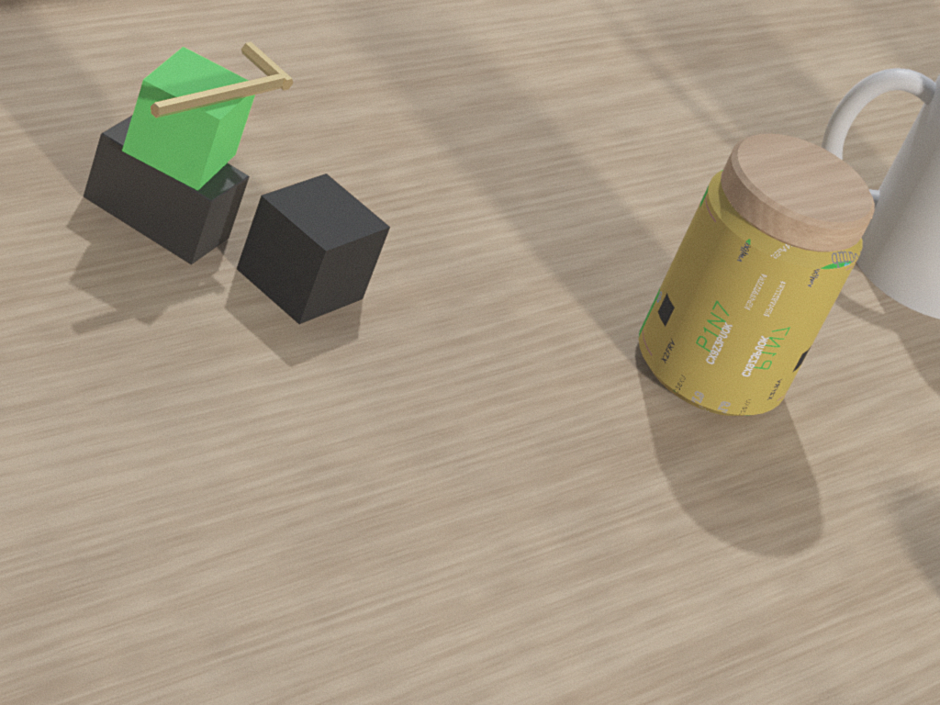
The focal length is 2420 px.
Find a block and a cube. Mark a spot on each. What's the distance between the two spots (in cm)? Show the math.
Block: at (163, 198), depth ≈ 96.5 cm
Cube: at (312, 248), depth ≈ 94.9 cm
Gap in the image plane ≈ 6.4 cm
Depth gap = 96.5 - 94.9 = 1.6 cm
Distance = √(gap in the image plane² + depth gap²) = √(6.4² + 1.6²) = 6.6 cm
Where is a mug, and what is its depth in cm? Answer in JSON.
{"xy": [902, 194], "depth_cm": 111.3}
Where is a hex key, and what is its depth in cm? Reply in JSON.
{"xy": [231, 90], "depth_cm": 94.5}
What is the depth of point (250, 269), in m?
0.98
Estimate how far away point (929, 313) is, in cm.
112.7
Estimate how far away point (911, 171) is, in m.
1.11
